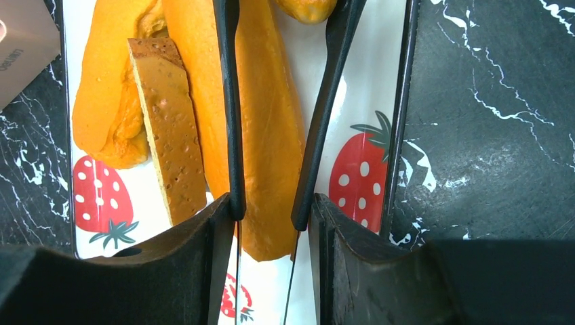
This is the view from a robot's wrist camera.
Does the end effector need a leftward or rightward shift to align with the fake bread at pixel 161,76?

left

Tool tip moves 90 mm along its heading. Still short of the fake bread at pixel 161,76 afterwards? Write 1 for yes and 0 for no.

0

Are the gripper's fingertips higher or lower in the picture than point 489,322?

higher

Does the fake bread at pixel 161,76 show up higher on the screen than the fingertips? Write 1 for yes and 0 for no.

1

